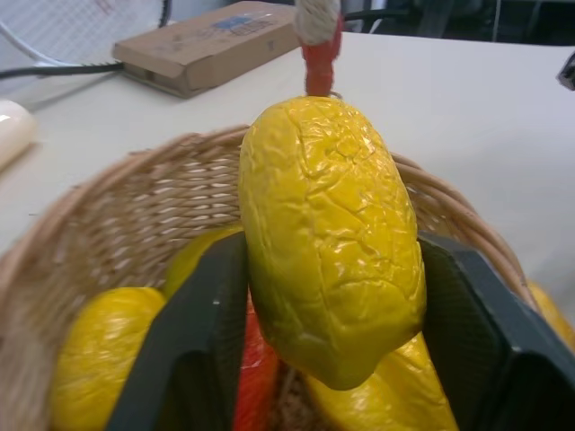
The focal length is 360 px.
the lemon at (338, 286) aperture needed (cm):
4.0
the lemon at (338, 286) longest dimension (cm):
7.5
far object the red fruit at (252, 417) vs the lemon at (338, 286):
red fruit
